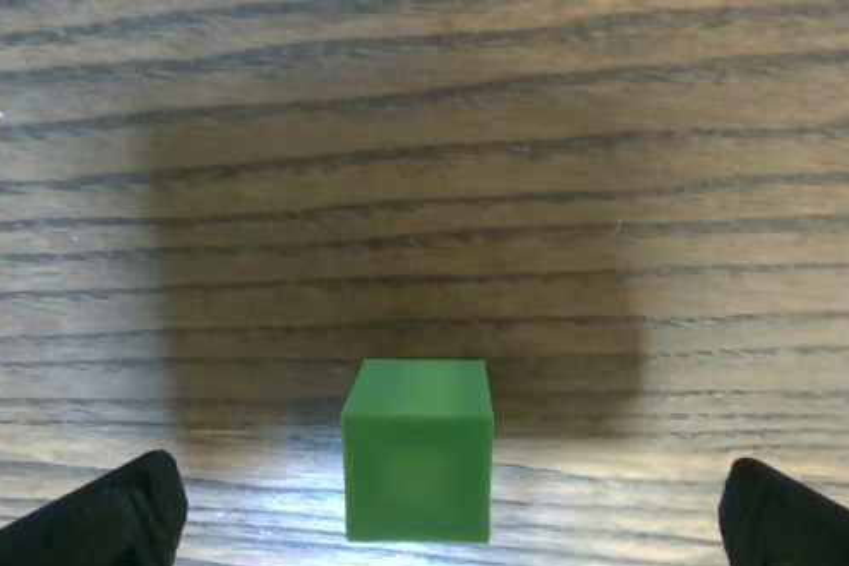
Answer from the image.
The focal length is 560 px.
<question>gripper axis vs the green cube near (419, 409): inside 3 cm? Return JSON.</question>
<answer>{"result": true}</answer>
